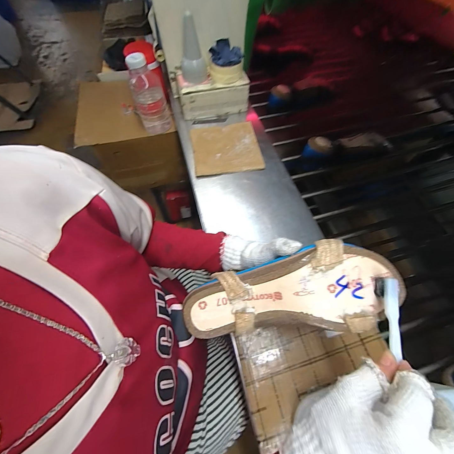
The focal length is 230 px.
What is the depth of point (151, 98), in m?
0.647
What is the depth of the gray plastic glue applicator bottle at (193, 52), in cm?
57.2
